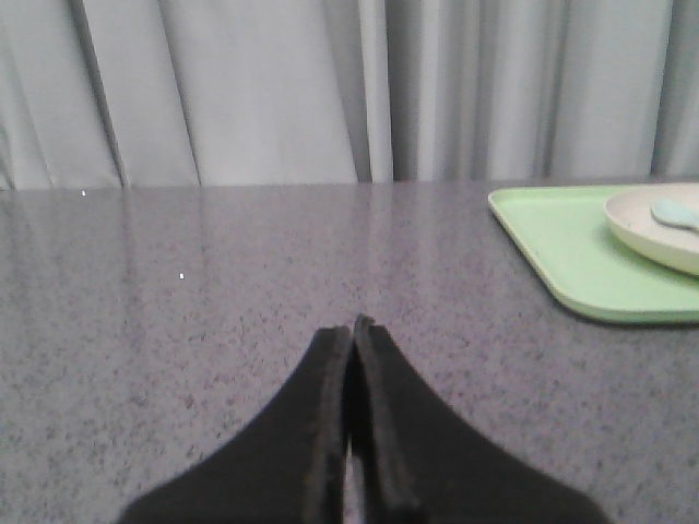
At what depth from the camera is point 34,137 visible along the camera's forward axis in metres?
0.652

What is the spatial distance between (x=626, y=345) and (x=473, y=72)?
0.435 m

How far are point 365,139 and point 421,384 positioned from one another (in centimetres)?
58.7

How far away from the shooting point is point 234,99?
63.3 centimetres

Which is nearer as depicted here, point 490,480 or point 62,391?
point 490,480

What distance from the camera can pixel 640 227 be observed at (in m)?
0.453

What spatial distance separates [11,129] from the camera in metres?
0.645

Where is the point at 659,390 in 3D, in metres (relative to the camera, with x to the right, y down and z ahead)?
(0.147, 0.073, 0.257)

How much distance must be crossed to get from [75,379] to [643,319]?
0.314 meters

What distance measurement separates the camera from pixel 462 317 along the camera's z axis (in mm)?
330

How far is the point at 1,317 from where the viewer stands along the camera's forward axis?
35.5 cm

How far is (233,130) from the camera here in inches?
25.45

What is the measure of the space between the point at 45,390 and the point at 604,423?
271 millimetres

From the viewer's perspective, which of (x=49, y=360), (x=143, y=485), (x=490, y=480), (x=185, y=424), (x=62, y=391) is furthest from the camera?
(x=49, y=360)

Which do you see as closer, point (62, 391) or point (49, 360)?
point (62, 391)

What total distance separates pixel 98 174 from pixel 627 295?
59.5cm

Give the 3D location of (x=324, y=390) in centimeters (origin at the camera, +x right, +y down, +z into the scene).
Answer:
(-0.4, 2.5, 8.9)

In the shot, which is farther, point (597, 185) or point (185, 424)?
point (597, 185)

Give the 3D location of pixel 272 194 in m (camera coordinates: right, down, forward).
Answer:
(-0.090, -0.049, 0.617)

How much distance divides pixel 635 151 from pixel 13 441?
2.181 feet

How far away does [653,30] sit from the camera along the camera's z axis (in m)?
0.593

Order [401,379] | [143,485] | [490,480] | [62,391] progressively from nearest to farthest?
1. [490,480]
2. [401,379]
3. [143,485]
4. [62,391]

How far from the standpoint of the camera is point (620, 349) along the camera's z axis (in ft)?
0.956
